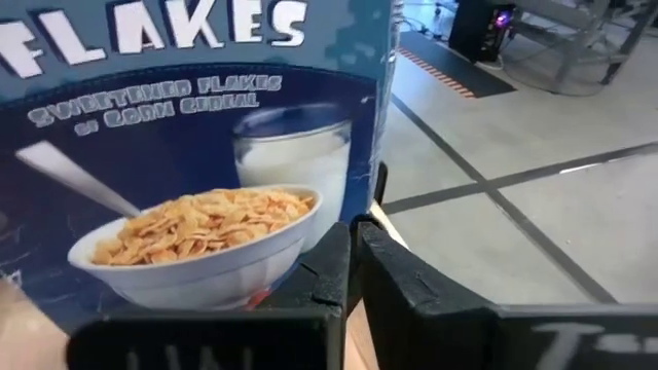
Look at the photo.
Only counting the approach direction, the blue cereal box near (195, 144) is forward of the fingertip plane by 6 centimeters.
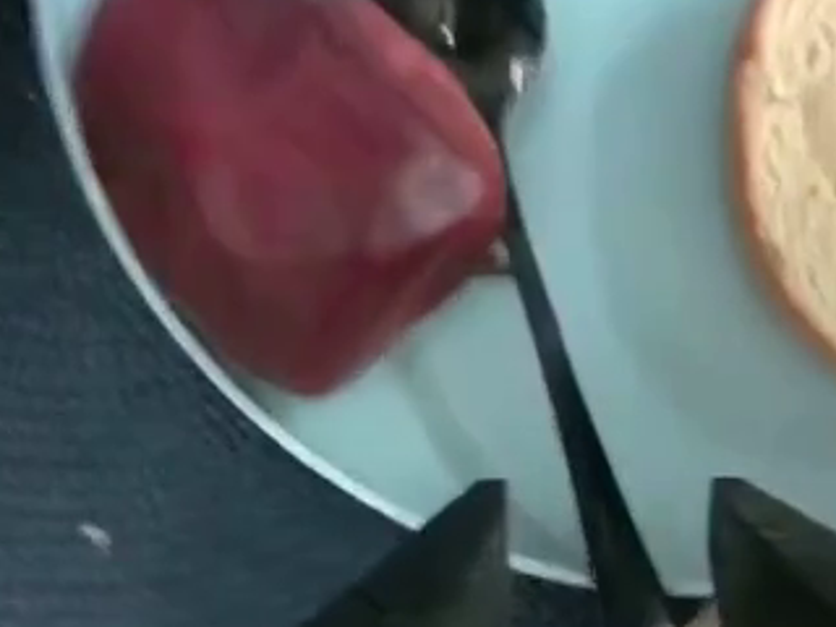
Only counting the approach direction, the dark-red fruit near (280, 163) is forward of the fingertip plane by 3 centimeters.
